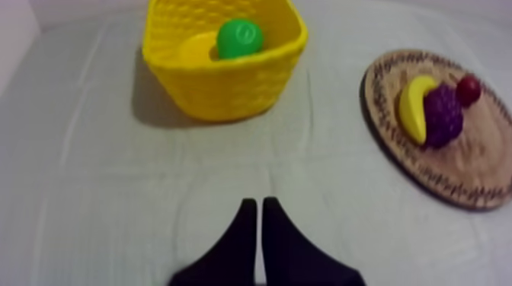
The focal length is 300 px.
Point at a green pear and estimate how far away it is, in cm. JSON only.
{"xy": [240, 37], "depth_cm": 39.9}
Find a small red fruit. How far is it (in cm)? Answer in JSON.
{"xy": [468, 90], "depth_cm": 39.1}
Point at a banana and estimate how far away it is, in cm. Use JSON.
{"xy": [412, 110], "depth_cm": 35.5}
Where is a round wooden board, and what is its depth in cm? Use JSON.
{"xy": [472, 167], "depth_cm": 34.2}
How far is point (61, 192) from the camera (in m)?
0.317
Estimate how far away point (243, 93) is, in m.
0.327
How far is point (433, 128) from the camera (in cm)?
34.1
